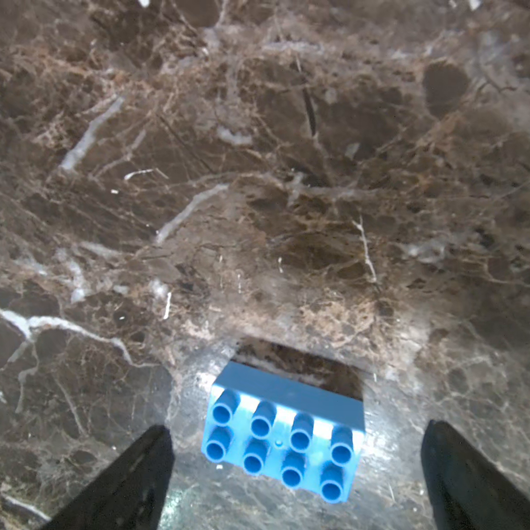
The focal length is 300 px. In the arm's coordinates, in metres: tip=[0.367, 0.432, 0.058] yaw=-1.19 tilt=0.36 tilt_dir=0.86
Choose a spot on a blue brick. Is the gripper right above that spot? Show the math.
Blue brick: at (283, 429)
Spot straight below the gripper: (316, 374)
Error right in the image ~ -0.011 m
Error up in the image ~ -0.013 m
Image right, in the arm's axes = (cos(yaw), sin(yaw)) = (cos(-1.19), sin(-1.19)) = (0.372, -0.928)
Image up, in the arm's axes = (-sin(yaw), cos(yaw)) = (0.928, 0.372)
Move = error right * image right + error up * image up = -0.011 * (0.372, -0.928) + (-0.013) * (0.928, 0.372) = (-0.016, 0.005) m
New position = tip + move = (0.367, 0.432) + (-0.016, 0.005) = (0.351, 0.437) m
Distance to move = sqrt((-0.016)**2 + 0.005**2) = 0.017 m
Lined up (within 0.02 m)? 0.017 < 0.02, so yes
